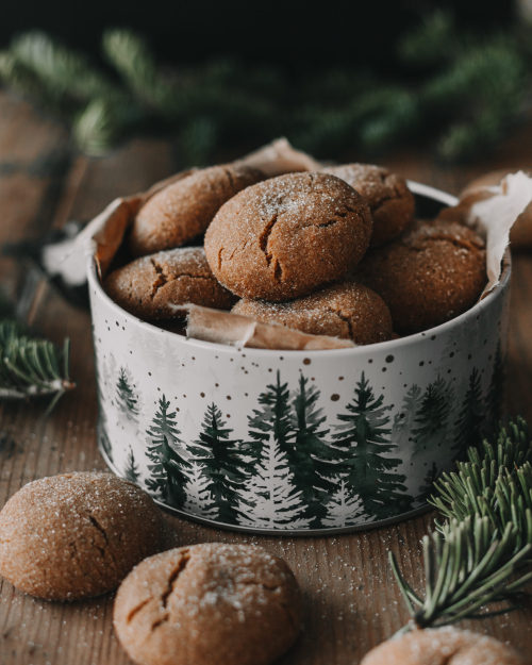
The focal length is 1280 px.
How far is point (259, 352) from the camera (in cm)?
46.6
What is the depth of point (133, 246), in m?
0.550
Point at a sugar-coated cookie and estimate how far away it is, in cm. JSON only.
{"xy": [208, 607], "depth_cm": 43.6}
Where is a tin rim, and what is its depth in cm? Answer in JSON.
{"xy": [320, 352], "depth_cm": 46.4}
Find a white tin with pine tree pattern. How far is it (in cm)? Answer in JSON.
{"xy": [296, 416], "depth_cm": 47.7}
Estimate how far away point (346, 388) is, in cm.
47.3
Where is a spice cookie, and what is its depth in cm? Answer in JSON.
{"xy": [288, 236], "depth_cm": 48.2}
